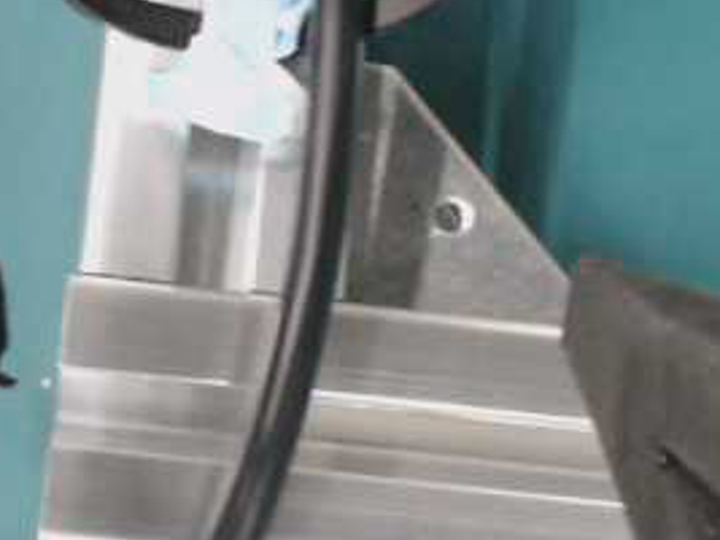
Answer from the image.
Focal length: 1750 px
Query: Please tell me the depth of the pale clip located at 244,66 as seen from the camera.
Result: I'd say 193 millimeters.
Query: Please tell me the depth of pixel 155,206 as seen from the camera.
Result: I'd say 197 millimeters.
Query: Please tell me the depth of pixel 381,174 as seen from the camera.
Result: I'd say 203 millimeters.
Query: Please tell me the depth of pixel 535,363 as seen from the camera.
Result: I'd say 198 millimeters.
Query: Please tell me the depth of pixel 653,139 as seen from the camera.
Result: I'd say 236 millimeters.
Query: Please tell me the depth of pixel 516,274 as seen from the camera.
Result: I'd say 203 millimeters.
